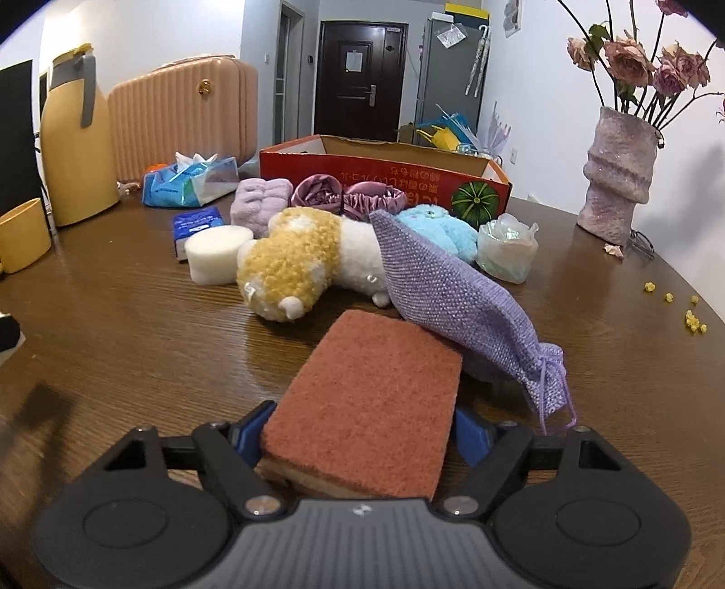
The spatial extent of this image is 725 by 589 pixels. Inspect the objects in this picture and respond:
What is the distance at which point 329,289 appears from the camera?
261 millimetres

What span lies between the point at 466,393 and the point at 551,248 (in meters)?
0.32

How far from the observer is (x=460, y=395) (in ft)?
0.61

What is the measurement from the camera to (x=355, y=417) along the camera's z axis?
13.1 centimetres

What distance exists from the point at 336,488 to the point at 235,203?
0.898 ft

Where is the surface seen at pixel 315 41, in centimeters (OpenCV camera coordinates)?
(-63.7, -380.6, 325.5)

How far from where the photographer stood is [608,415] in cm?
17.6

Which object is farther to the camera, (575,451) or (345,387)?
(345,387)

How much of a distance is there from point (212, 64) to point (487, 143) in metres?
2.26

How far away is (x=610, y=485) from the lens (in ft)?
0.17

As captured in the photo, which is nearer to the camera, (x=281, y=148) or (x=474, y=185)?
(x=474, y=185)

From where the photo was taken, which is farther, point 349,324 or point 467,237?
point 467,237

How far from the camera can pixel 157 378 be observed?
17.5 centimetres

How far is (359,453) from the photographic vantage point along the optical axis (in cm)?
11.6

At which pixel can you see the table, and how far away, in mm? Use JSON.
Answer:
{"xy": [136, 326], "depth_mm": 209}

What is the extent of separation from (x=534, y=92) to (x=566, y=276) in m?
1.55

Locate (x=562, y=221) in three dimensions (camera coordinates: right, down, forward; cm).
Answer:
(36.0, -19.2, 51.4)

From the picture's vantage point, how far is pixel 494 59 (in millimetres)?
1871

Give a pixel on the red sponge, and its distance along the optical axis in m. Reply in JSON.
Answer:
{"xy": [363, 398], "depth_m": 0.139}
